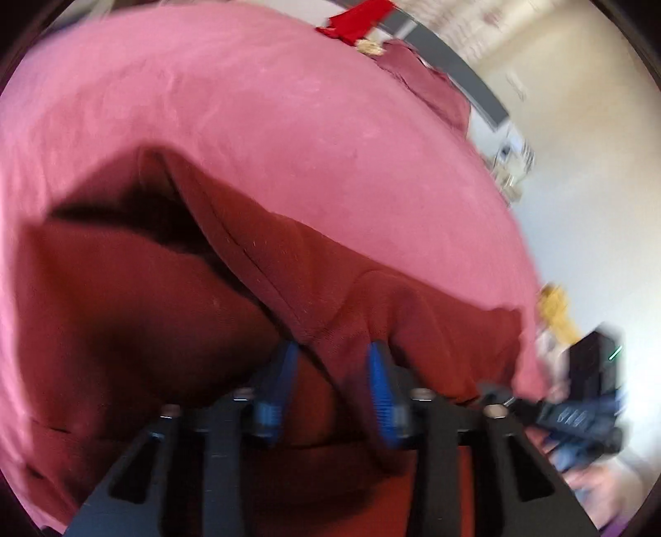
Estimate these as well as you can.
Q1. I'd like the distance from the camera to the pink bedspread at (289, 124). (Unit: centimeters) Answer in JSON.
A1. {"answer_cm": 22.5}

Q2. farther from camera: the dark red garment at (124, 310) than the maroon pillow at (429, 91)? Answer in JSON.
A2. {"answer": false}

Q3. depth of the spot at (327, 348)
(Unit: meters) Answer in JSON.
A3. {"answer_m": 0.120}

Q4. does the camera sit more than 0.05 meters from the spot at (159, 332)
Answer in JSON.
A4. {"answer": true}

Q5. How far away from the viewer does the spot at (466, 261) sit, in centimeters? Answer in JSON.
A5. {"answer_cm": 31.4}

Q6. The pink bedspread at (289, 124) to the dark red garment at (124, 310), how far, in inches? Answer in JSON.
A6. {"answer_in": 9.1}

